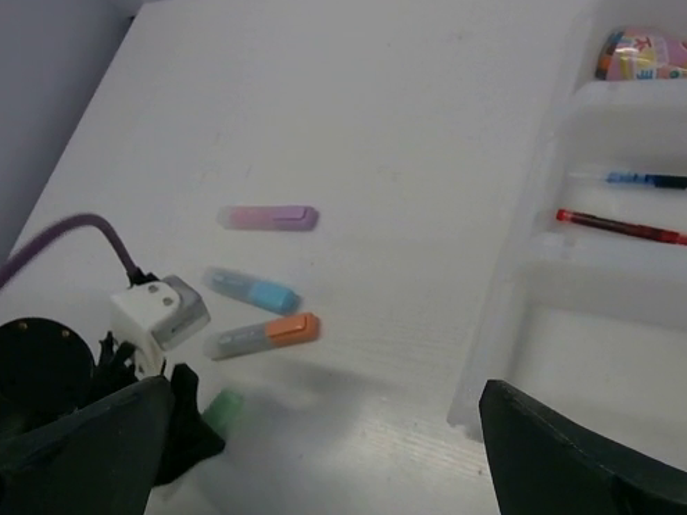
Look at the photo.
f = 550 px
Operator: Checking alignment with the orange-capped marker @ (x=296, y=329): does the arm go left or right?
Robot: left
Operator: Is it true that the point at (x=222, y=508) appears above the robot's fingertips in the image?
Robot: no
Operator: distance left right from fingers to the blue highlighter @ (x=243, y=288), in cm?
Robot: left: 9.4
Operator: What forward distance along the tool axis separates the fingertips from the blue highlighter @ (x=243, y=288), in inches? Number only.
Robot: 11.2
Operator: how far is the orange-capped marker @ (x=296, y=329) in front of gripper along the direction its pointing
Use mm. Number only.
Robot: 222
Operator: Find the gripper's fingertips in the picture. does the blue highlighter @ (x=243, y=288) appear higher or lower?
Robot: higher
